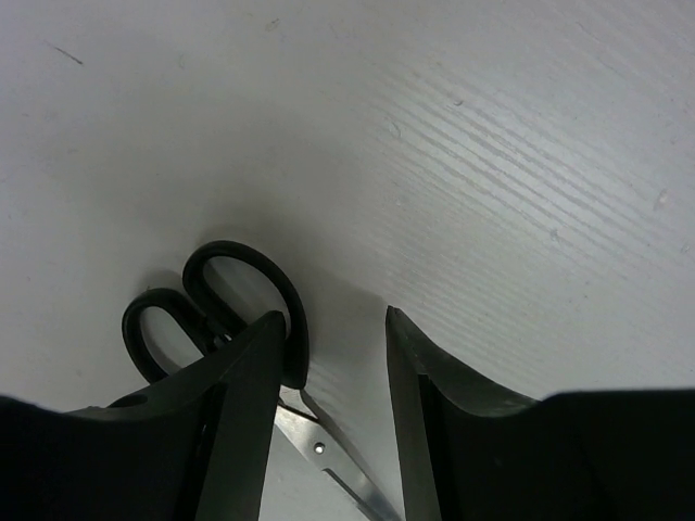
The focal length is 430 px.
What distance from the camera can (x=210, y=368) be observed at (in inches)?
3.63

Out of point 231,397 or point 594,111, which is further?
point 594,111

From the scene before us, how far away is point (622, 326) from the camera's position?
16.0cm

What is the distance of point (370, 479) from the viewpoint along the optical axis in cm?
17.5

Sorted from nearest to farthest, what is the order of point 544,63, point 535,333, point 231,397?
point 231,397, point 544,63, point 535,333

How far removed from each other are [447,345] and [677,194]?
97 millimetres

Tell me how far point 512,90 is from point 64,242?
0.164 metres

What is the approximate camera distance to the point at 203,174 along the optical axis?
0.483ft

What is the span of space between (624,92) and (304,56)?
107 millimetres

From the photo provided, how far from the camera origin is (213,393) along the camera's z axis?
0.263 ft

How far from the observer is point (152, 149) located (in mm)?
145

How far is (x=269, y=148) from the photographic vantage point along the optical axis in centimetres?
14.5

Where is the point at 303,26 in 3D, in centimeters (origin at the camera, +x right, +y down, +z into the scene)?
(-1.5, -7.6, 13.7)

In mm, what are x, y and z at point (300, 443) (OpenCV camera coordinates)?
(-19, 71, 169)

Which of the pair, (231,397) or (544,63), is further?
(544,63)

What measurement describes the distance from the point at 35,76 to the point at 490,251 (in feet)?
0.542

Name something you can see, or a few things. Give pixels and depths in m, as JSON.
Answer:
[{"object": "white table", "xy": [489, 130], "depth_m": 0.144}, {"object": "black-handled scissors", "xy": [213, 317], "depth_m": 0.152}]

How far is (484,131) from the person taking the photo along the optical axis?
145 mm
